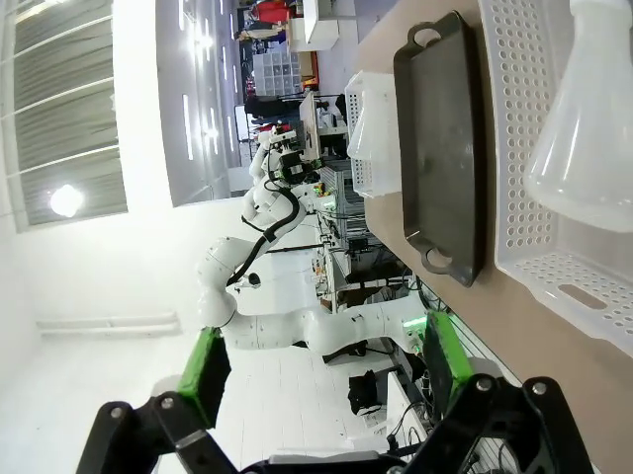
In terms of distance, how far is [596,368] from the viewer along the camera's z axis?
0.259m

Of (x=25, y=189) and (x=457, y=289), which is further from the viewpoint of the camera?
(x=25, y=189)

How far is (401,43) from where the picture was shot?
65.2 cm

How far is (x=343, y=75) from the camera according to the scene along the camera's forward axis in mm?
4684

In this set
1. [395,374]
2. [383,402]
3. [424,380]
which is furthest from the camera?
[383,402]

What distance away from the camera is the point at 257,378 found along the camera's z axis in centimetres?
351.8

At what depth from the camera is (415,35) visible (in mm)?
506

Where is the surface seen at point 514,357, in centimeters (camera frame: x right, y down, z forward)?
(26.2, 14.8, 41.3)

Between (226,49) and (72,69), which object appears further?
(226,49)

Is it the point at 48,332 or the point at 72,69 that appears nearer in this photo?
the point at 72,69

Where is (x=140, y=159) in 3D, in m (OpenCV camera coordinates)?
(-2.091, -1.038, 3.796)

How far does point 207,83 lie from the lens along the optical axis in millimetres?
5024

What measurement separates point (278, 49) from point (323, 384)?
533.2 centimetres

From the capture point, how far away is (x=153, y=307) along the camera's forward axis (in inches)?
164.79

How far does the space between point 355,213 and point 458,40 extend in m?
2.317

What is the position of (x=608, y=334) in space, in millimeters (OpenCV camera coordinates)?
(197, 59, 181)

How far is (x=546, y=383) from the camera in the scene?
0.084 metres

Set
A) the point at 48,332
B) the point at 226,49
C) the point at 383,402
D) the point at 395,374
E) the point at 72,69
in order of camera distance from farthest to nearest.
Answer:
the point at 226,49, the point at 48,332, the point at 72,69, the point at 383,402, the point at 395,374

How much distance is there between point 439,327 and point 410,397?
120.6cm

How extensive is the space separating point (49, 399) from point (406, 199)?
13.741 ft

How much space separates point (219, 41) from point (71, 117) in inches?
116.22

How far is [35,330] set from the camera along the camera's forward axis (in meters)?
3.715

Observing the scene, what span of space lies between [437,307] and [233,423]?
263.1cm
